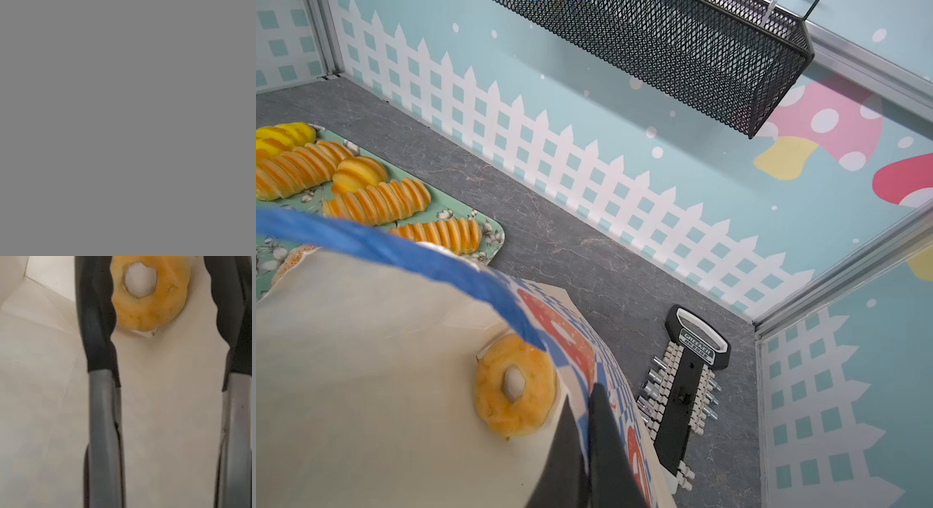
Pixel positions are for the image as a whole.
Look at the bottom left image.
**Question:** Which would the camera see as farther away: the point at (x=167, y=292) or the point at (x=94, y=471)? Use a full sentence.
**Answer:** As for the point at (x=167, y=292) and the point at (x=94, y=471), the farther away is the point at (x=167, y=292).

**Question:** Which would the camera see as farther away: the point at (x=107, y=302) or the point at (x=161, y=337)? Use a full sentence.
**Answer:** As for the point at (x=107, y=302) and the point at (x=161, y=337), the farther away is the point at (x=161, y=337).

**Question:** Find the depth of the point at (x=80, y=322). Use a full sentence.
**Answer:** The distance between the lens and the point at (x=80, y=322) is 93 mm.

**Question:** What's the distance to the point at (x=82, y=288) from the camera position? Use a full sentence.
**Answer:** The distance from the camera to the point at (x=82, y=288) comes out to 94 mm.

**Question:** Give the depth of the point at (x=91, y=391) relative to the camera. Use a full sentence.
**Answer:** In this image, the depth of the point at (x=91, y=391) is roughly 86 mm.

